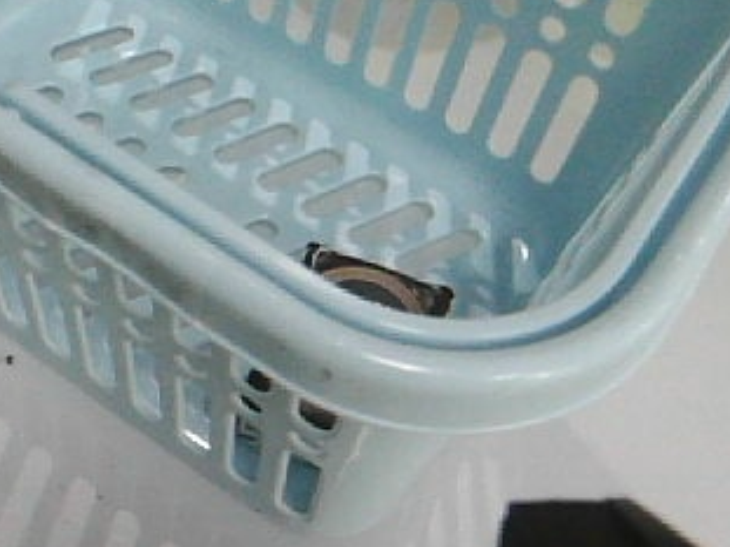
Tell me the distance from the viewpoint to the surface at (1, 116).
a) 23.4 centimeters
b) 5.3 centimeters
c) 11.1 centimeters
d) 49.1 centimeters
a
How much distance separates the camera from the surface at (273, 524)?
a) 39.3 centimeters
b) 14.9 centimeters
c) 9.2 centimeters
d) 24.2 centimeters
a
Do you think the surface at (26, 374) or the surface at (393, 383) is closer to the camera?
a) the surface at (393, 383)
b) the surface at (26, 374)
a
